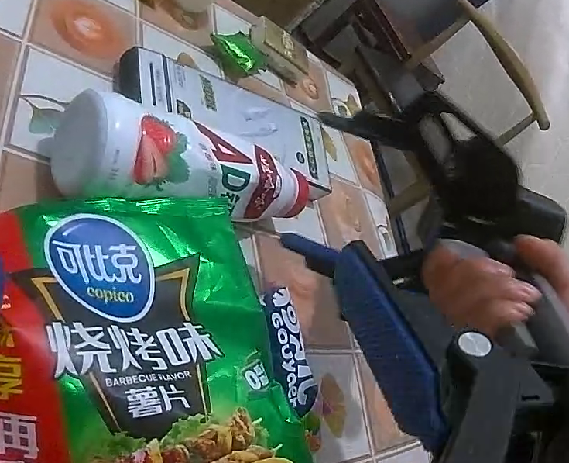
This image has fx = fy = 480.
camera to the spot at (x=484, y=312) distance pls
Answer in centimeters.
Roughly 23.1 cm from the viewpoint.

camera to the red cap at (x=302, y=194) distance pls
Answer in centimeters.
Roughly 37.5 cm from the viewpoint.

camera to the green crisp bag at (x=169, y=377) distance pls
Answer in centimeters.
Roughly 18.7 cm from the viewpoint.

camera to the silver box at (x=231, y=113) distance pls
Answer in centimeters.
Roughly 37.6 cm from the viewpoint.

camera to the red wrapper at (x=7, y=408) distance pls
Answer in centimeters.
Roughly 14.8 cm from the viewpoint.

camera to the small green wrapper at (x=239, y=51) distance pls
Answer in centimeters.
Roughly 45.4 cm from the viewpoint.

